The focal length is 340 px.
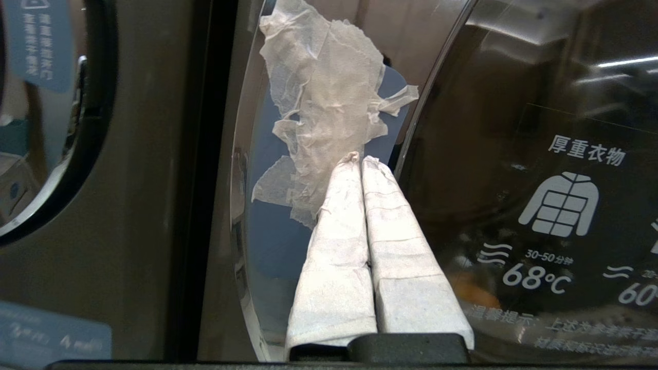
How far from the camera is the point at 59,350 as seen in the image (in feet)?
1.242

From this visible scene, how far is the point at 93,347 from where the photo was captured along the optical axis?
375 mm

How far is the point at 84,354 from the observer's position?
1.238 feet

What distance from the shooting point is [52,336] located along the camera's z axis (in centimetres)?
37.5

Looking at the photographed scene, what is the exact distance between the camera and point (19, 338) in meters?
0.380

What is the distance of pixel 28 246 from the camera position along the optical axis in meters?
0.342

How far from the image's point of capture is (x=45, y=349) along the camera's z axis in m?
0.381

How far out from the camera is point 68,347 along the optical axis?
376 mm

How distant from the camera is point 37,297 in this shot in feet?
1.181
